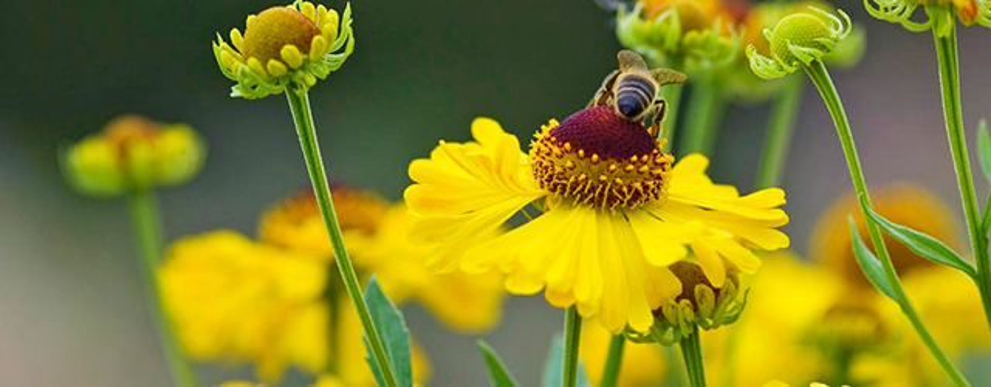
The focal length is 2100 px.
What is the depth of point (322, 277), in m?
0.379
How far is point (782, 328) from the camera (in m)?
0.404
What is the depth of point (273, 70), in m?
0.251
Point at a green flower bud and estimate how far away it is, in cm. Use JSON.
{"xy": [133, 157], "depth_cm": 39.3}
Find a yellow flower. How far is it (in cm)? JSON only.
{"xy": [586, 215], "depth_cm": 27.1}
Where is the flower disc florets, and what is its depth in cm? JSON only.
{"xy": [600, 161], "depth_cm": 27.9}
